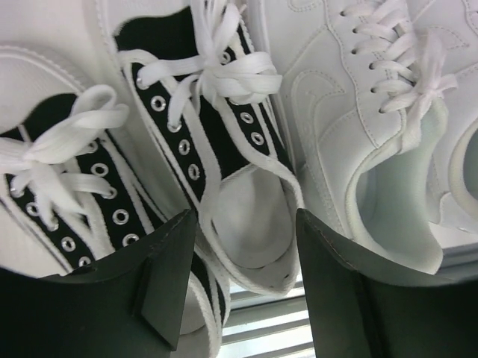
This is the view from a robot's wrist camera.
Q1. If paint floods the photo upward from the bottom, does the plain white shoe at x=452, y=19 stay clear of it longer than the black-and-white shoe at x=198, y=80?
A1. Yes.

Q2. In a 1x2 grid whose cells are indexed by increasing x, which cell contains the plain white shoe at x=452, y=19, column 1 or column 0?
A2. Column 1.

Q3. If a printed copy of the photo were rotated by 180 degrees twice, where would the plain white shoe at x=452, y=19 be, left or right?
A3. Right.

